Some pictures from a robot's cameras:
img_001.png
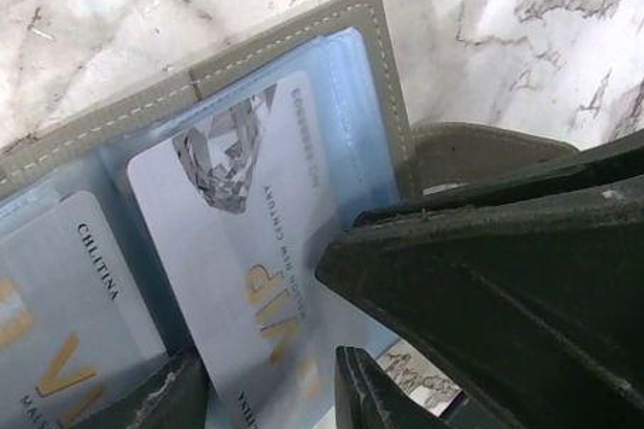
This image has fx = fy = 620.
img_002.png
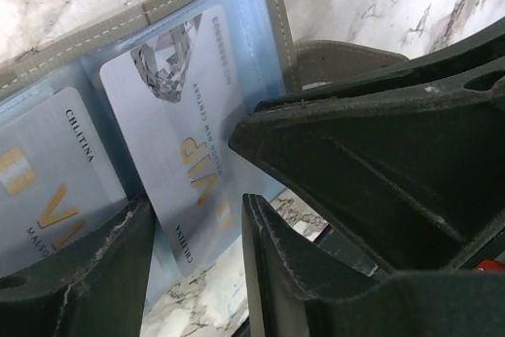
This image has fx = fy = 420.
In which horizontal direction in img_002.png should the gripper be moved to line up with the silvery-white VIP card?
left
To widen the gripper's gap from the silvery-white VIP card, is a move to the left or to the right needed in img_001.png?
right
